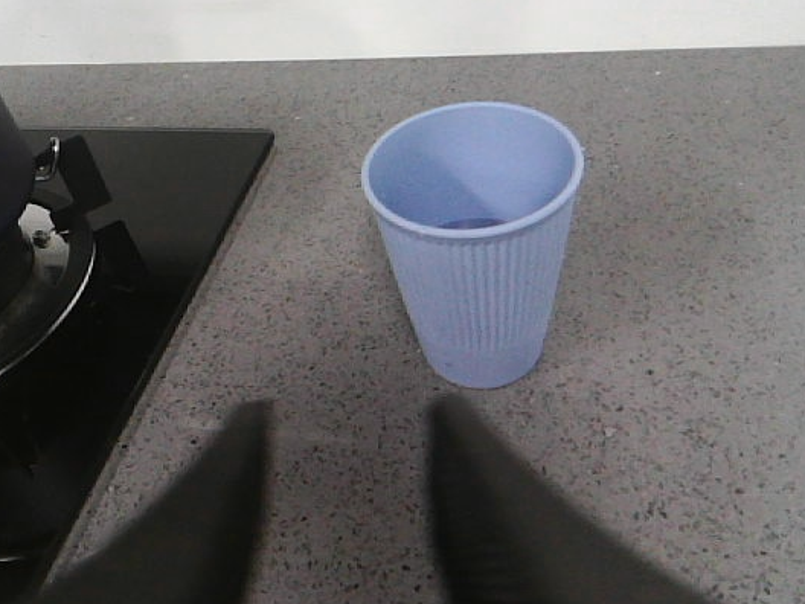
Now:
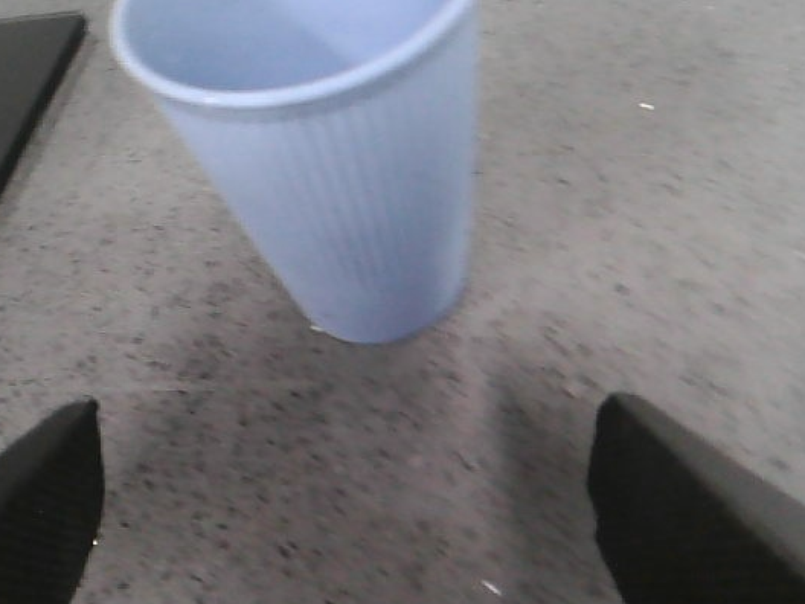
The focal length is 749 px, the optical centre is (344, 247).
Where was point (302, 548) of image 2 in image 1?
[423, 510]
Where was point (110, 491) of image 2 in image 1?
[294, 461]
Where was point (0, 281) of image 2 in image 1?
[215, 317]
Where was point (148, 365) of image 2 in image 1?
[319, 385]
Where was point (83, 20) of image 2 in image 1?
[272, 136]
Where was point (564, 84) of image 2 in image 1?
[625, 226]
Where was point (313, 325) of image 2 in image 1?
[435, 371]
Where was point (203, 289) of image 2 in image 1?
[357, 339]
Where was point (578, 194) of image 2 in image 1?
[627, 306]
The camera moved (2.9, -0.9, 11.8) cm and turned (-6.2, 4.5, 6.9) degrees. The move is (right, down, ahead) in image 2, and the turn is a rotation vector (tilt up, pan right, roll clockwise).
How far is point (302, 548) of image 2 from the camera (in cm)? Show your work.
Match in image 1: (423, 510)
Lens distortion: small
With the camera's turn undone = (423, 510) rotated by (6.2, -4.5, -6.9) degrees = (388, 413)
Shift in y = 413 - 548 = -135 px
Pixels from centre = 413 - 247 = 166 px
Depth = (focal length × move down - pixels from centre × move ahead) / shift = (749 × (-0.9) - 166 × 11.8) / (-135) = (-674.1 - 1958.8) / (-135) = -2632.9 / (-135) = 19.5 cm
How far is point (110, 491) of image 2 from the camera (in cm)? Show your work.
Match in image 1: (294, 461)
Lens distortion: small
With the camera's turn undone = (294, 461) rotated by (6.2, -4.5, -6.9) degrees = (257, 385)
Shift in x = 257 - 110 = 147 px
Pixels from centre = 257 - 344 = -87 px
Depth = (focal length × move right - pixels from centre × move ahead) / shift = (749 × 2.9 - (-87) × 11.8) / 147 = (2172.1 - (-1026.6)) / 147 = 3198.7 / 147 = 21.8 cm
